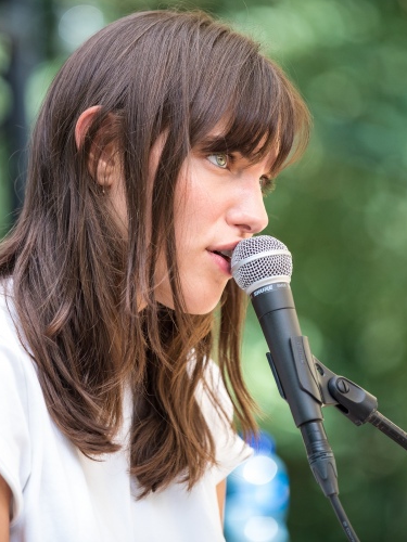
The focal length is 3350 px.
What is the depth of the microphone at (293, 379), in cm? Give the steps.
Edge pixels: (264, 234), (325, 494)
Physical size across the line of sight ≈ 21.2 cm
Apparent size = √((325 − 264)² + (494 − 234)²) = 267 px
Depth = focal length × physical size ÷ apparent size = 3350 × 21.2 ÷ 267 = 266.0 cm
